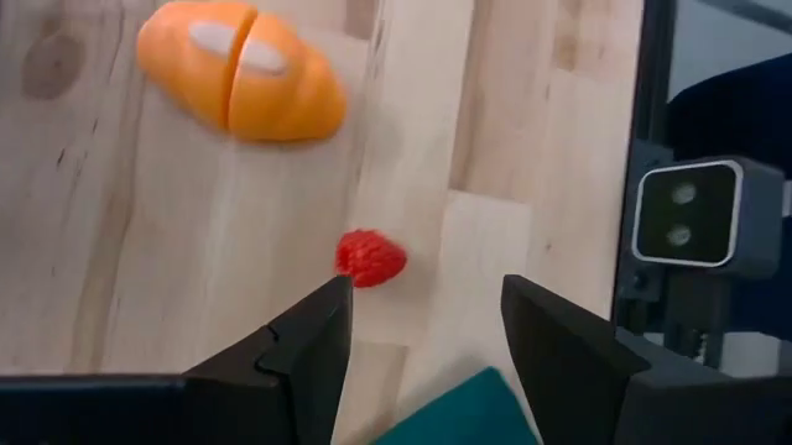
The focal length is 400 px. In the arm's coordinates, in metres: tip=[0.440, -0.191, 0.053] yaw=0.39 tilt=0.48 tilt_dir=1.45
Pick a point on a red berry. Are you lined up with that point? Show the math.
Red berry: at (369, 258)
Spot straight below the gripper: (394, 283)
Error right in the image ≈ -0.011 m
Error up in the image ≈ 0.010 m
Image right, in the arm's axes = (cos(yaw), sin(yaw)) = (cos(0.39), sin(0.39)) = (0.925, 0.380)
Image up, in the arm's axes = (-sin(yaw), cos(yaw)) = (-0.380, 0.925)
Move = error right × image right + error up × image up = -0.011 × (0.925, 0.380) + 0.010 × (-0.380, 0.925) = (-0.014, 0.005) m
Target = tip + move = (0.440, -0.191) + (-0.014, 0.005) = (0.426, -0.186) m
Distance to move = √((-0.014)² + 0.005²) = 0.015 m
Lined up (within 0.02 m)? 0.015 < 0.02, so yes
